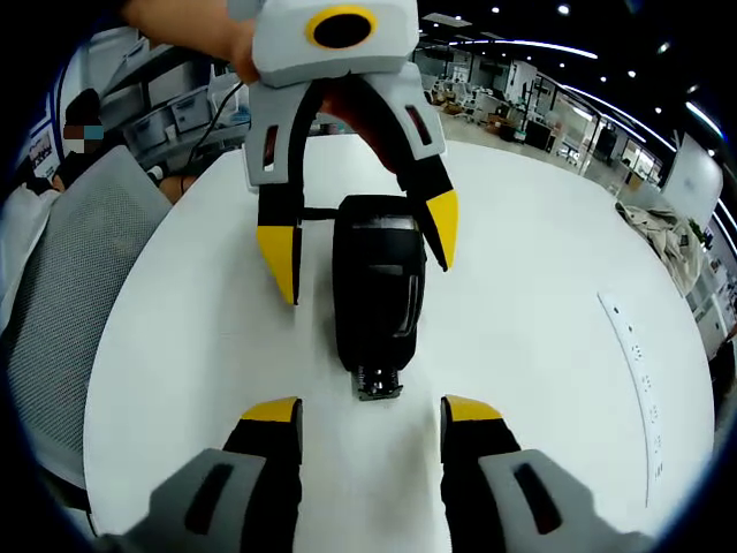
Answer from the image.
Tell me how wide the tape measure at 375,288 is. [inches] 1.7 in.
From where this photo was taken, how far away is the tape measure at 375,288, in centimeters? 10.6 cm.
